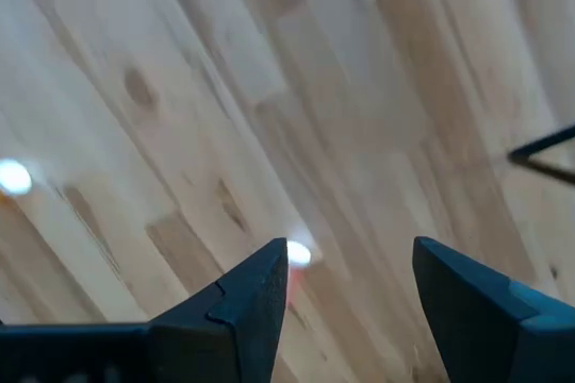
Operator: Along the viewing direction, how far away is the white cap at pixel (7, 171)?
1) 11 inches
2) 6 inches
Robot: 1)
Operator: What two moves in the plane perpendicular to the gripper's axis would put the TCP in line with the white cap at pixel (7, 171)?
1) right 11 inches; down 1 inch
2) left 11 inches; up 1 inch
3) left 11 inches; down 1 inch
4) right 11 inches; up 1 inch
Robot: 3)
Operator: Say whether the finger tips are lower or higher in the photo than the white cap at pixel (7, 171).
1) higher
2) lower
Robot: 2)
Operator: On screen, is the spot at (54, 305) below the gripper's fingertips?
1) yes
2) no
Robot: 1)
